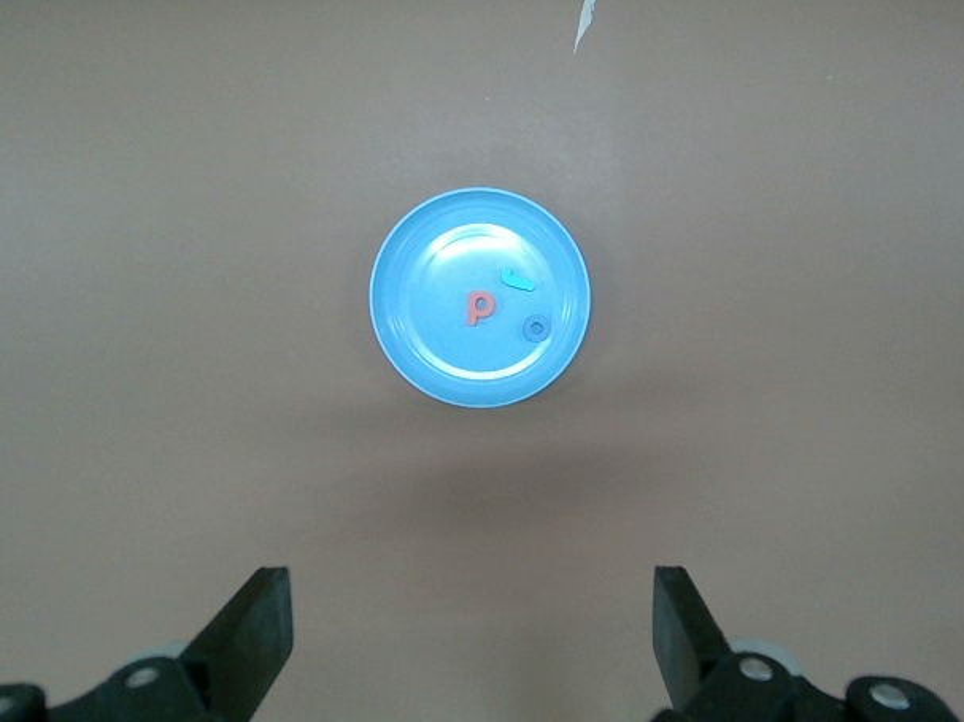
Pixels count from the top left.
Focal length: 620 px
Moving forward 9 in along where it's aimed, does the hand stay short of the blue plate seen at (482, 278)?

Yes

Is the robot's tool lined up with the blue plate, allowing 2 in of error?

No

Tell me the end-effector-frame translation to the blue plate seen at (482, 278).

Left by 0.8 in; up by 3.6 in; forward by 16.3 in

